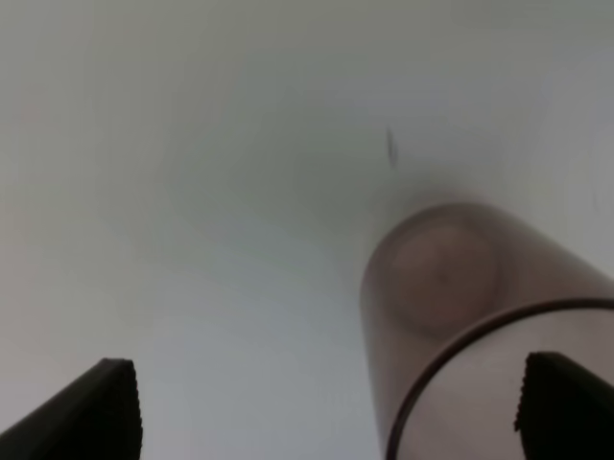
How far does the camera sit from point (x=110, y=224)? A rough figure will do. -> Roughly 0.20 meters.
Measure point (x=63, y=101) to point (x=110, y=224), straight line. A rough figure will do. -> Roughly 0.04 meters.
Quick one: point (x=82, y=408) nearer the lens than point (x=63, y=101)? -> Yes.
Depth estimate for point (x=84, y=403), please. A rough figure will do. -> Roughly 0.10 meters.
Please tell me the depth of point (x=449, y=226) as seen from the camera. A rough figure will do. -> Roughly 0.20 meters.
